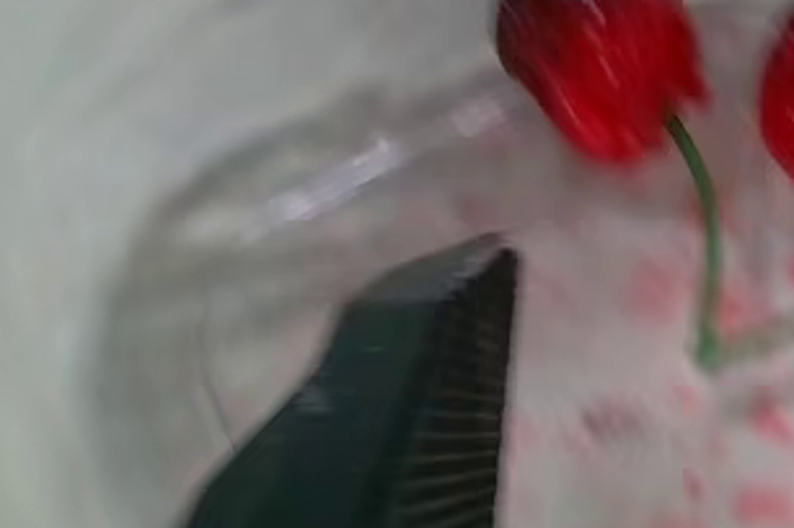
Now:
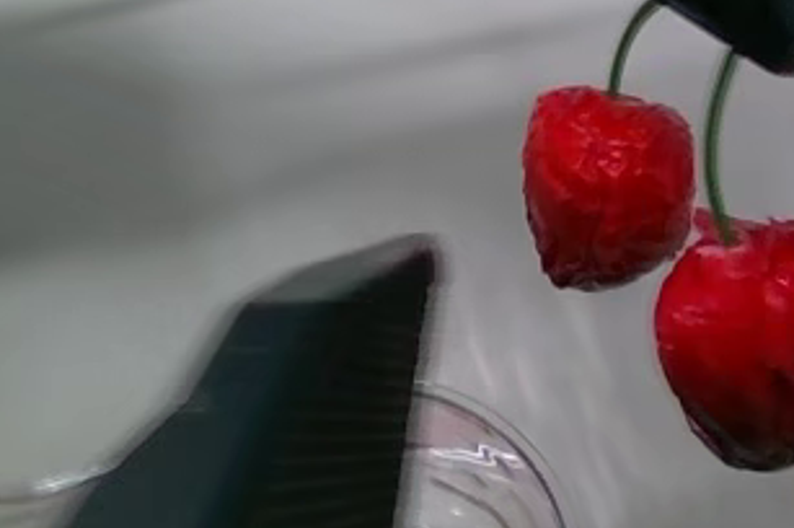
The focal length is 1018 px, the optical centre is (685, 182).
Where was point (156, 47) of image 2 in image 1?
out of view
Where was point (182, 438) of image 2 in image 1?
on the gripper
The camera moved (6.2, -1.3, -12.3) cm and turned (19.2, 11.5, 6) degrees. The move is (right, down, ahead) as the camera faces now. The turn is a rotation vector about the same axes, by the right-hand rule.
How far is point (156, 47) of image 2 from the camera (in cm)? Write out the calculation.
In image 1: out of view, so can't triangulate
Estimated depth ≈ 30.4 cm
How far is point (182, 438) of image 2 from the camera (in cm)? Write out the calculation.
In image 1: it moves with the camera, so can't triangulate
Estimated depth ≈ 6.3 cm
